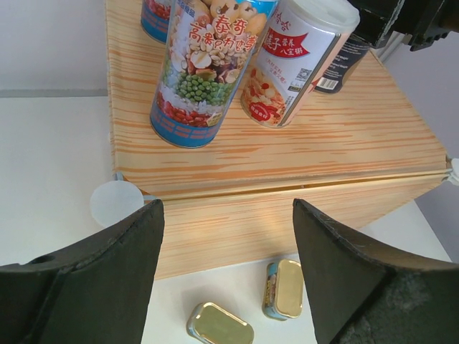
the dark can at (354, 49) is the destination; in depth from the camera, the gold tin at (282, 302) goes closer
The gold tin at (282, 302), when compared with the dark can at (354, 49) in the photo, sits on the left.
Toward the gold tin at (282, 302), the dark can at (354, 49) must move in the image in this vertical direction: down.
